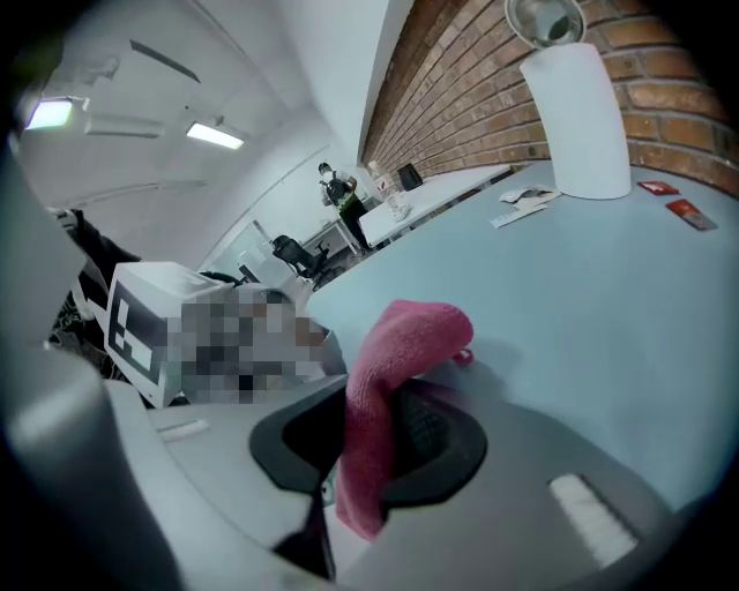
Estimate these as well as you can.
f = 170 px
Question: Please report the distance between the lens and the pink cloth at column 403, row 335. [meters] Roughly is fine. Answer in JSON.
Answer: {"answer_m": 0.09}

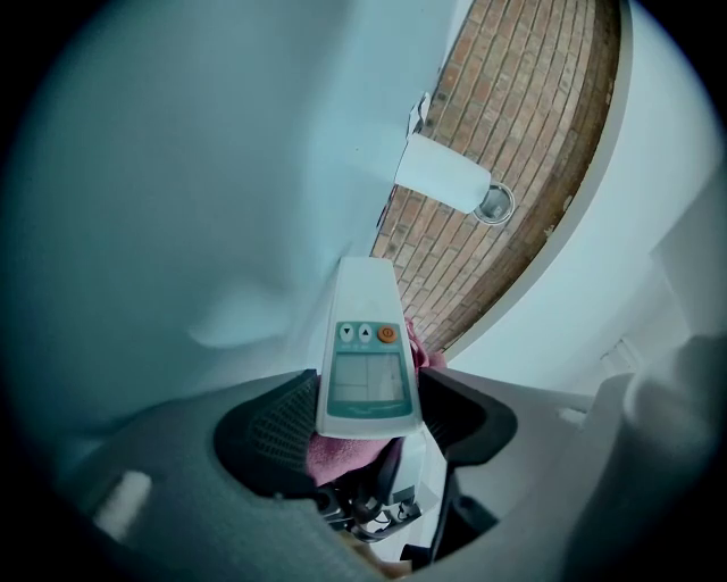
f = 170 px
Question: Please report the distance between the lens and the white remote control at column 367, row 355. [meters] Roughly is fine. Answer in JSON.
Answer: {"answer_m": 0.10}

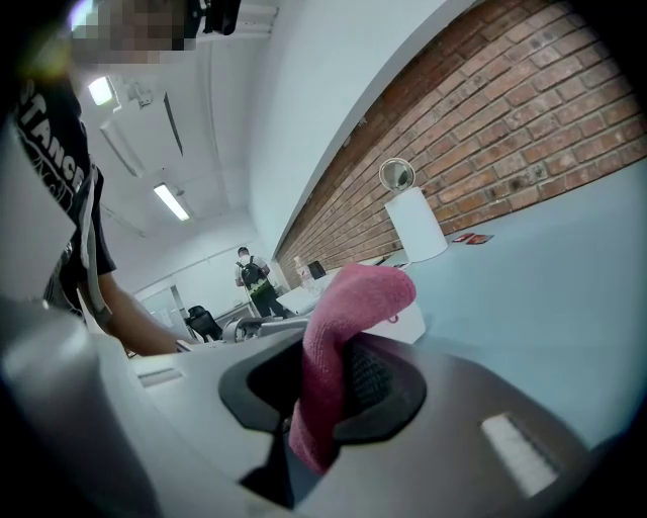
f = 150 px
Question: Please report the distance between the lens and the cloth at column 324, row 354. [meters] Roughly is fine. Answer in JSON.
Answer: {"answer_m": 0.08}

